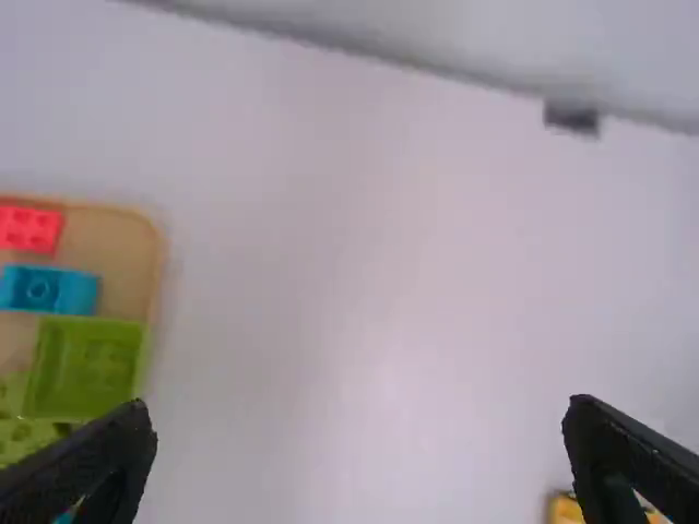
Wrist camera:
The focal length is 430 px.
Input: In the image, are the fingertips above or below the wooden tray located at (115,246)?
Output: Below.
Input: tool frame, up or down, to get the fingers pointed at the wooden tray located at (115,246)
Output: Down.
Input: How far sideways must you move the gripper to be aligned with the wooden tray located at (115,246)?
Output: Left by 18.2 cm.
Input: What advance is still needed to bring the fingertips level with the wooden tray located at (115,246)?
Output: 22.0 cm.
